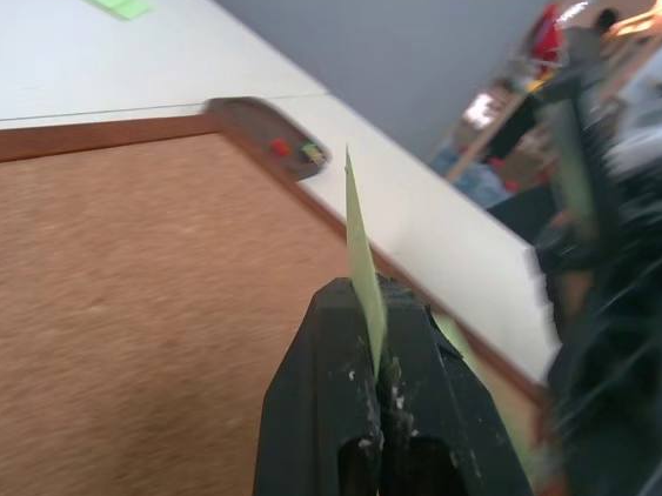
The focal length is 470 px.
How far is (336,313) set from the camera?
73mm

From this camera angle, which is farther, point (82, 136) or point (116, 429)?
point (82, 136)

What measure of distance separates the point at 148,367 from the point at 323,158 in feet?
0.924

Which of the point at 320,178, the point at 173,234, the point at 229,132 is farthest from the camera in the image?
the point at 320,178

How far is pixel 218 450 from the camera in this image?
141mm

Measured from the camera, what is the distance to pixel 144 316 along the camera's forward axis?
0.534 feet

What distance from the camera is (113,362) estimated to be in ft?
0.471

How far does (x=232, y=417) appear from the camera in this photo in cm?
15.2

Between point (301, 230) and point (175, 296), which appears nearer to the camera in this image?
point (175, 296)

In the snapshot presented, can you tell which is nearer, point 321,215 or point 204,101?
point 321,215

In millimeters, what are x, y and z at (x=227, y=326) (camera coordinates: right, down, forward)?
(-41, 31, 181)

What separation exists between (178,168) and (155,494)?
16.7cm

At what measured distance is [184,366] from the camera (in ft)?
0.515

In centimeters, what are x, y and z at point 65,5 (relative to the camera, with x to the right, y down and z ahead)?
(-21.0, -19.2, 35.8)

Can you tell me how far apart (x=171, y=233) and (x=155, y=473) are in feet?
0.348

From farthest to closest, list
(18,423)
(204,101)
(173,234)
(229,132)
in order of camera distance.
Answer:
(204,101) > (229,132) > (173,234) > (18,423)

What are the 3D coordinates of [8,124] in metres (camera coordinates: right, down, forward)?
(-0.155, -0.060, 0.217)

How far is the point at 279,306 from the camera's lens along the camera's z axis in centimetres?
20.7

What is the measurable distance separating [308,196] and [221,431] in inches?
7.05

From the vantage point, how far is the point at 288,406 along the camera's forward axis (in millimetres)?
60

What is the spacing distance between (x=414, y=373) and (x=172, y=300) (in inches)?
5.25

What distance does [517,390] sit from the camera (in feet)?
0.856
